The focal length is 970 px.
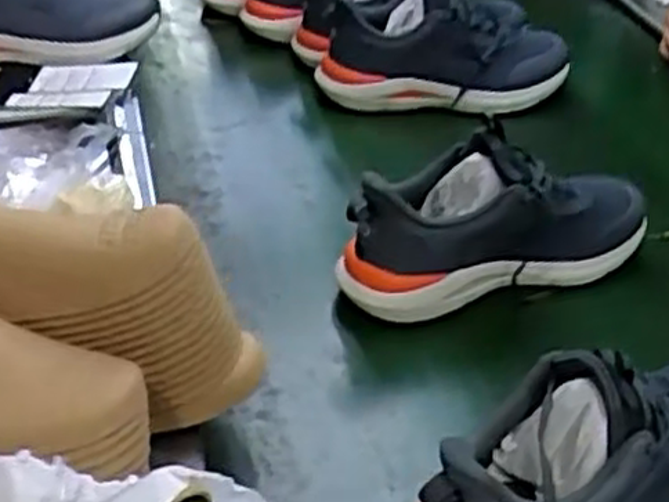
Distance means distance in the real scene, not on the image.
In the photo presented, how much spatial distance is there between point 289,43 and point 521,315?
599mm

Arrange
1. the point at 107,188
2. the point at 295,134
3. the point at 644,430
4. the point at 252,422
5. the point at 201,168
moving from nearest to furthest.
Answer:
the point at 644,430
the point at 252,422
the point at 107,188
the point at 201,168
the point at 295,134

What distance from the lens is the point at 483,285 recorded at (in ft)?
2.93

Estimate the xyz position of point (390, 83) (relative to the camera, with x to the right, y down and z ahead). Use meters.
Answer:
(0.068, -0.203, 1.170)

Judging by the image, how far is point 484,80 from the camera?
4.057 feet

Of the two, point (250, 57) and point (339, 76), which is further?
point (250, 57)

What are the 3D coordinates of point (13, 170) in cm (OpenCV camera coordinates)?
(-28.3, -7.1, 86.7)

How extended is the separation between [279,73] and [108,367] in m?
0.77

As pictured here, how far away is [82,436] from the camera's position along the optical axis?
590mm

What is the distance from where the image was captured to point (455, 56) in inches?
47.97

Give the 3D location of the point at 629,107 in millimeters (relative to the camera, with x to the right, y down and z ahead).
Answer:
(415, -202, 1345)

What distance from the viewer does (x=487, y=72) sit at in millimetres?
1229

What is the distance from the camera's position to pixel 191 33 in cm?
146.3

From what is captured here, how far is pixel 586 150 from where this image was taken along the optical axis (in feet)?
4.21

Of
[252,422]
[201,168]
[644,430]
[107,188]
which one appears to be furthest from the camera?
[201,168]

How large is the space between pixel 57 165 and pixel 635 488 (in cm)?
54.6

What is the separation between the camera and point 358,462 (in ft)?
2.41

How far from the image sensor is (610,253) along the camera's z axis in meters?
0.93

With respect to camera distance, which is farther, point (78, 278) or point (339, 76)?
point (339, 76)

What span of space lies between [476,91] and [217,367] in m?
0.64

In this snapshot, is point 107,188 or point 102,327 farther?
point 107,188

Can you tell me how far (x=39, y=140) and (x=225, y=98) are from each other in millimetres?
396

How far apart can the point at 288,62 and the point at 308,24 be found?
6.5 centimetres
